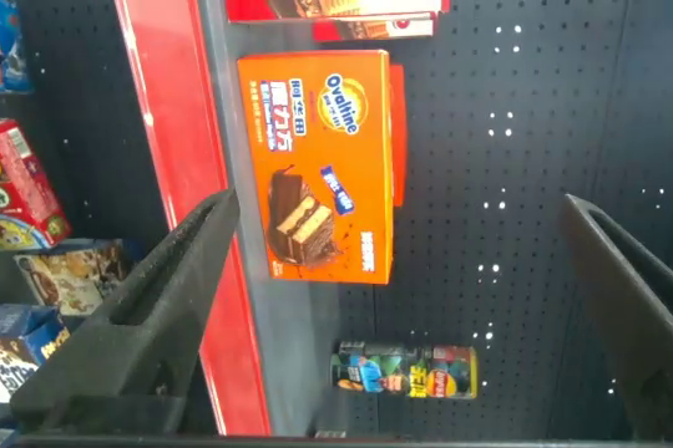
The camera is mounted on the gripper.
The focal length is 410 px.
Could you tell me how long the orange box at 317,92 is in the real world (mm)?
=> around 166 mm
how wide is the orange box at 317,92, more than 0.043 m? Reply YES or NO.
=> YES.
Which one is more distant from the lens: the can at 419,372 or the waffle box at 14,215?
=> The can is further away.
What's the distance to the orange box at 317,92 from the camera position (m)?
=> 0.262 m, roughly.
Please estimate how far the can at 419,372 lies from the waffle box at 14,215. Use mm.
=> Approximately 519 mm.
